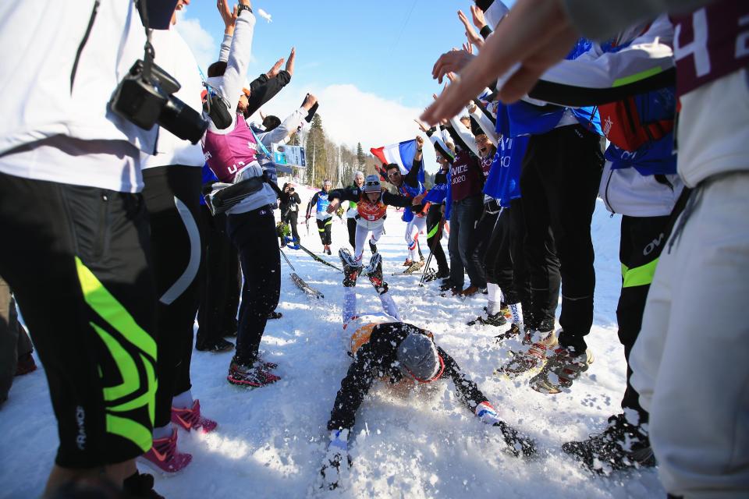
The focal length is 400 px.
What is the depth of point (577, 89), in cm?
87.4
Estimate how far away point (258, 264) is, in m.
1.703
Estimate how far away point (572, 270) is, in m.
1.441
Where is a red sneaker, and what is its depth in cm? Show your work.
Location: (166, 455)
Edges: (138, 458), (192, 455)
Size in the image = sqrt((192 - 138)**2 + (458 - 455)**2) = 54 px
Actual size ~ 16.2 cm
Distance = focal length * actual size / size in the image = 400 * 16.2 / 54 = 120.0 cm
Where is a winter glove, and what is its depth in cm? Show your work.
Location: (336, 460)
Edges: (330, 490), (342, 429)
Size in the image = sqrt((342 - 330)**2 + (490 - 429)**2) = 62 px
Actual size ~ 19.2 cm
Distance = focal length * actual size / size in the image = 400 * 19.2 / 62 = 123.9 cm
